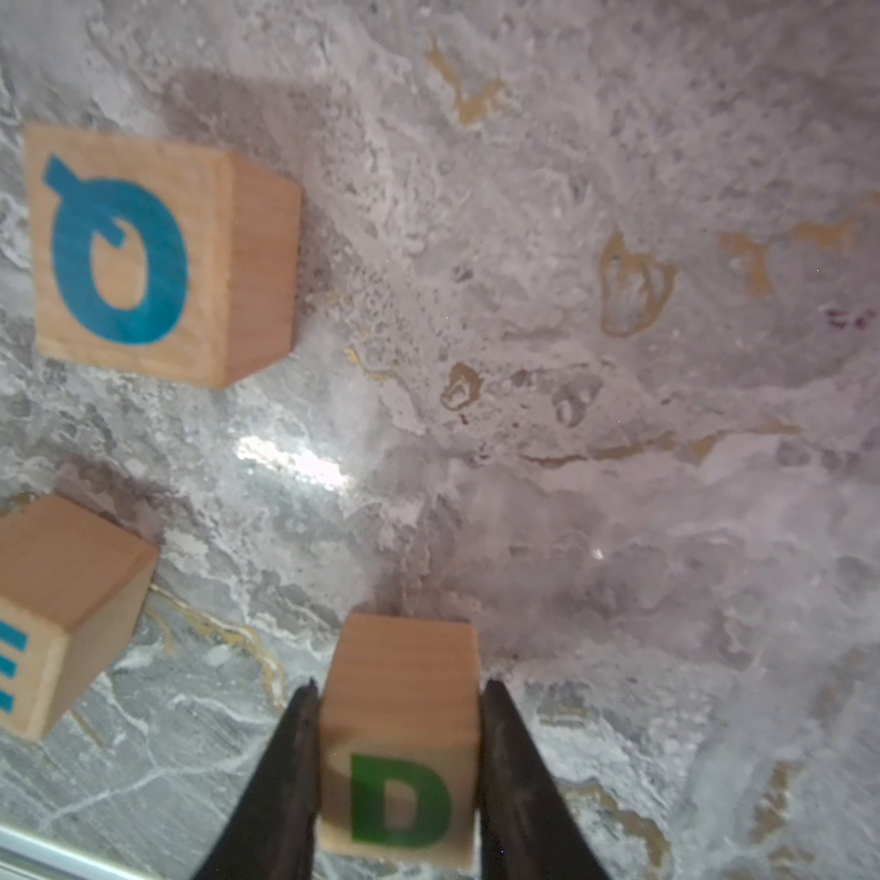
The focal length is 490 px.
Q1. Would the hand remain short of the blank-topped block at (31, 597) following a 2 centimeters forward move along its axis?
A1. no

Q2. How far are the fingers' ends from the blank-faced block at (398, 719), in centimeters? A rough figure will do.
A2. 1

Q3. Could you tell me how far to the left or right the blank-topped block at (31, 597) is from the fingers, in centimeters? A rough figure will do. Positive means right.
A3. -7

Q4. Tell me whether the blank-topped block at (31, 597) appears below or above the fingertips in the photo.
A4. above

